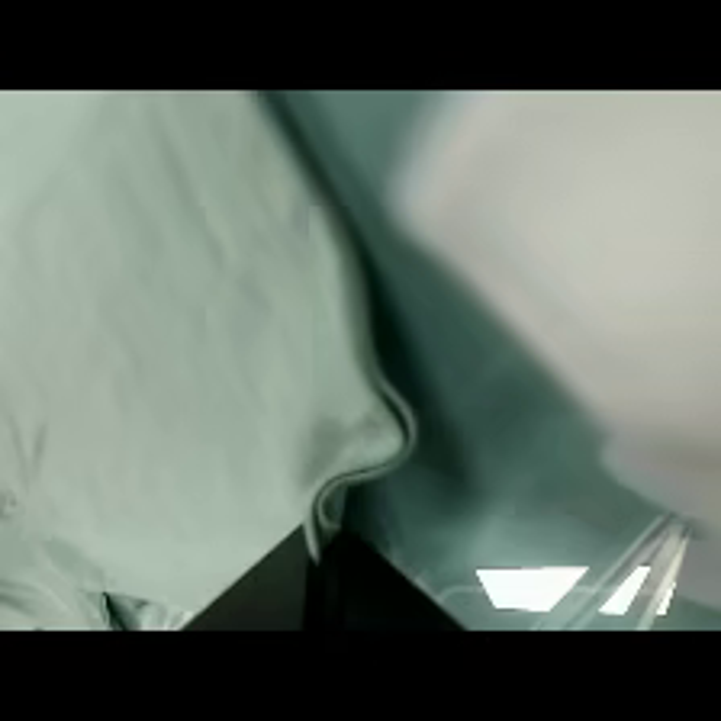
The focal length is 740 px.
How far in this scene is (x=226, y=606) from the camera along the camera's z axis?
0.14 m
